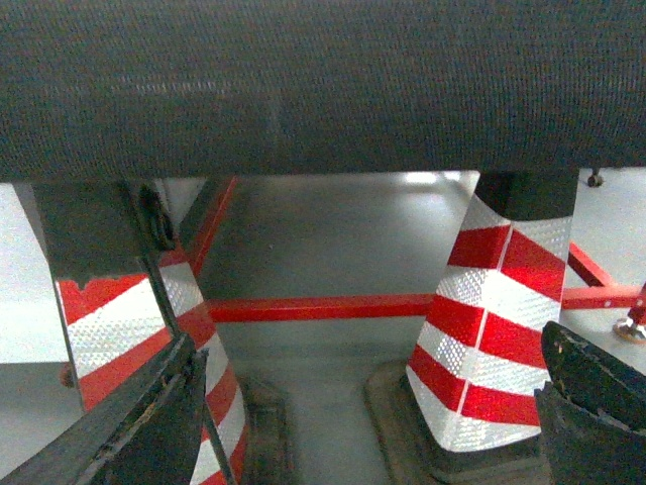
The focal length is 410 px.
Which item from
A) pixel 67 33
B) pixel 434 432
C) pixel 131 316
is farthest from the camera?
pixel 434 432

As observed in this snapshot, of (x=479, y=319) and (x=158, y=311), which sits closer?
(x=158, y=311)

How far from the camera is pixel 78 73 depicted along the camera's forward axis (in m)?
0.124

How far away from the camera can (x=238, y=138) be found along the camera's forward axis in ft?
0.455

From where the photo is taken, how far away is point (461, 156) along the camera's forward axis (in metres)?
0.146

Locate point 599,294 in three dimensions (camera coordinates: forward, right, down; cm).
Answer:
(97.4, 63.9, 10.2)

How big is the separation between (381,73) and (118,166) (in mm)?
95

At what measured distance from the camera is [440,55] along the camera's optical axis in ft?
0.411

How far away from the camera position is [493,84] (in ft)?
0.432

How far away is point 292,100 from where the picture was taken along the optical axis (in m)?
0.131

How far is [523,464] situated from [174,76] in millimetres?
834

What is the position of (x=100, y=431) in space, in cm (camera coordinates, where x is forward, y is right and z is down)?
(7.3, -4.1, 3.2)

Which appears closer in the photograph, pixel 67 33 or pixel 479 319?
pixel 67 33

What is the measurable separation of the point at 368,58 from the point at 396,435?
0.795m

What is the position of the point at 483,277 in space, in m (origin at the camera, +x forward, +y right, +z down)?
(0.575, 0.214, 0.036)

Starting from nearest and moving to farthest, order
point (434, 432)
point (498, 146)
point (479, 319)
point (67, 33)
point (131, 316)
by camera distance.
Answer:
1. point (67, 33)
2. point (498, 146)
3. point (131, 316)
4. point (479, 319)
5. point (434, 432)

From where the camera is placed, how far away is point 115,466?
63mm

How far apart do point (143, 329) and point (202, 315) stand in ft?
0.372

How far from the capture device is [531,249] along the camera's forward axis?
54.8 cm

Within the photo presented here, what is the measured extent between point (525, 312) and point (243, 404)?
20.24 inches

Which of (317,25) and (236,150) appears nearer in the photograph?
(317,25)

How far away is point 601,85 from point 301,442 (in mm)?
814

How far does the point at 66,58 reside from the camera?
0.401ft
